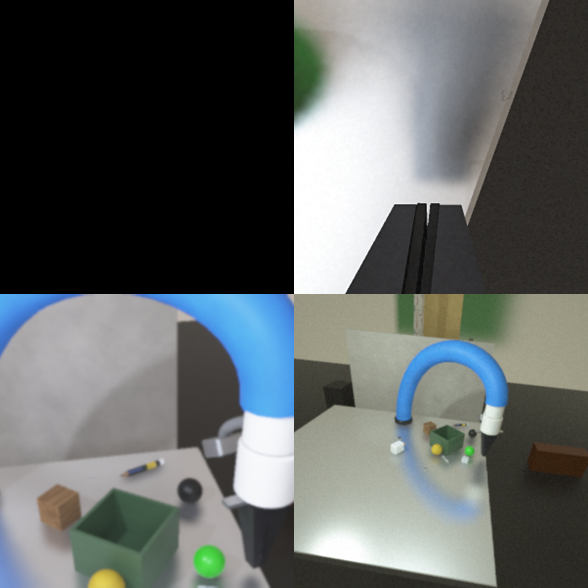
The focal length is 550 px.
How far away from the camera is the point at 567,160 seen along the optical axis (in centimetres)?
116.3

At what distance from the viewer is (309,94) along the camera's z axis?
0.14m

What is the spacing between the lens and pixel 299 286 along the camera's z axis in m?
0.17

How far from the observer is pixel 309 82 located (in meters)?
0.13

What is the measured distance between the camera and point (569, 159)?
1.16m

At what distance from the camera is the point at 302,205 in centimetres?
15.5

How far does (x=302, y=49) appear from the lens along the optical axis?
0.13 metres

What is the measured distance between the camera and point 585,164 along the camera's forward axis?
116.5 cm

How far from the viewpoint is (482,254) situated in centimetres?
132.3
